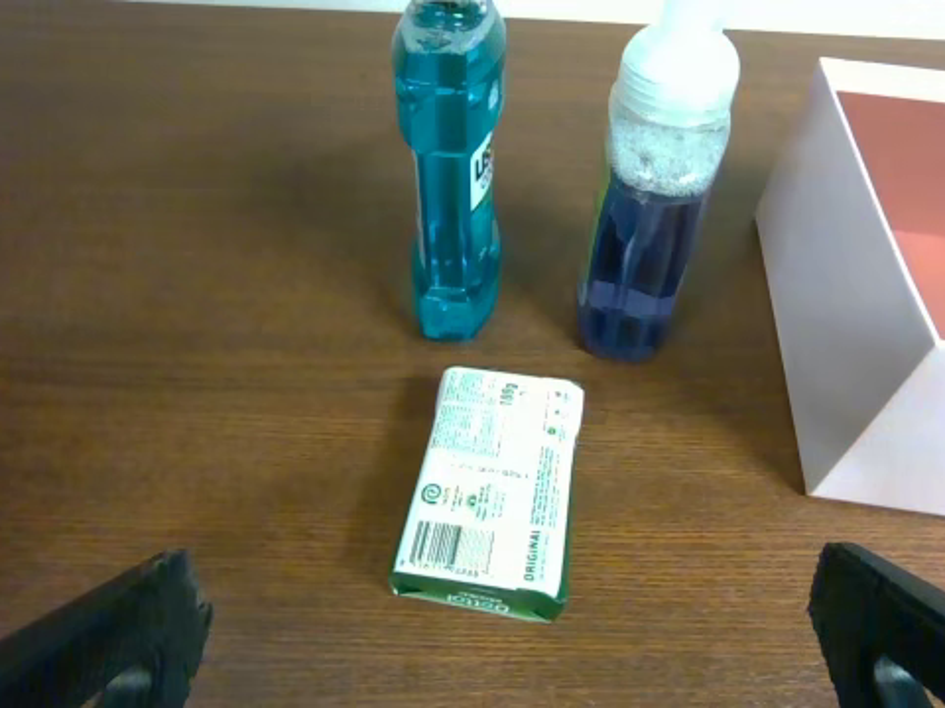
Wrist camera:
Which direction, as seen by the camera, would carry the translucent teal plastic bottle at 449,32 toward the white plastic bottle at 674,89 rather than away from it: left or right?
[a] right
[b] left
a
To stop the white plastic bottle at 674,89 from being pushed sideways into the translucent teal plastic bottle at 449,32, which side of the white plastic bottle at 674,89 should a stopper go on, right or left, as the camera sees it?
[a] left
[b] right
a
